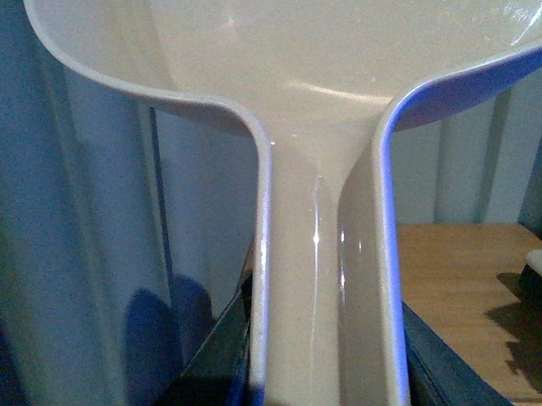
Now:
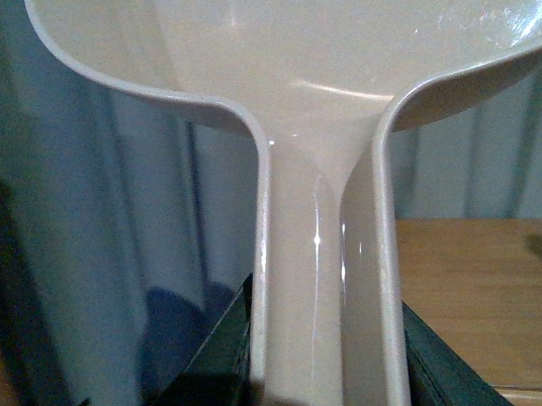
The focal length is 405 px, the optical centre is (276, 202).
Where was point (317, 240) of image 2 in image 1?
moved
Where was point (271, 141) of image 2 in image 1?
moved
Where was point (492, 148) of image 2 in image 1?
[460, 155]
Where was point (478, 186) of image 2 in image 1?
[447, 192]
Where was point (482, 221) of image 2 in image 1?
[451, 227]
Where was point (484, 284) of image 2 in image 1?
[452, 290]
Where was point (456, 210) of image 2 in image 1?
[426, 216]
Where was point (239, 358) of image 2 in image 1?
on the gripper
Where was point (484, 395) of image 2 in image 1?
on the gripper
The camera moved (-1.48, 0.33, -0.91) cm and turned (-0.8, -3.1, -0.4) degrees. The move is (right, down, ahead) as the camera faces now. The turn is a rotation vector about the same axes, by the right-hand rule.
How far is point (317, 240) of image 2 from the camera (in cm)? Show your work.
In image 1: it moved, so can't triangulate
Depth ≈ 9.5 cm
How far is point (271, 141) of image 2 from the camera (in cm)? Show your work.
In image 1: it moved, so can't triangulate
Depth ≈ 9.2 cm
